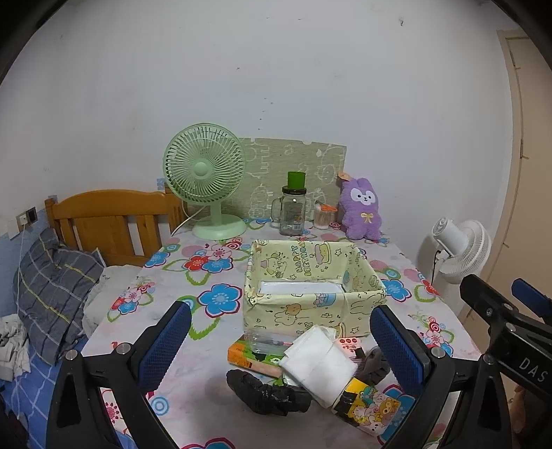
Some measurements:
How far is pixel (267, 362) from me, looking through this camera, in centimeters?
The camera is separated from pixel (267, 362) by 21.9 centimeters.
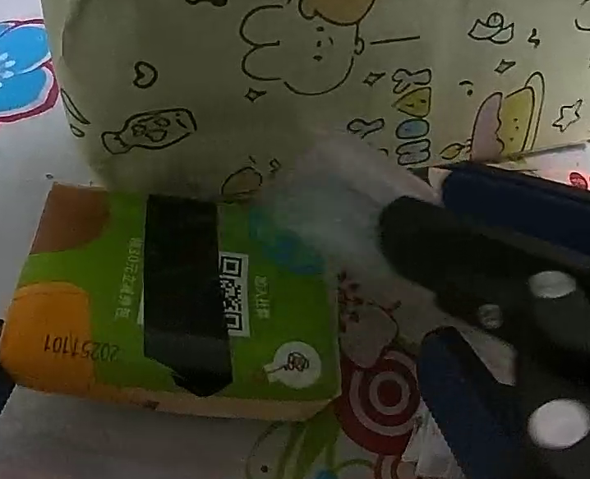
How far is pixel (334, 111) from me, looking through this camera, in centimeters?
The camera is separated from pixel (334, 111) by 12.7 centimeters.
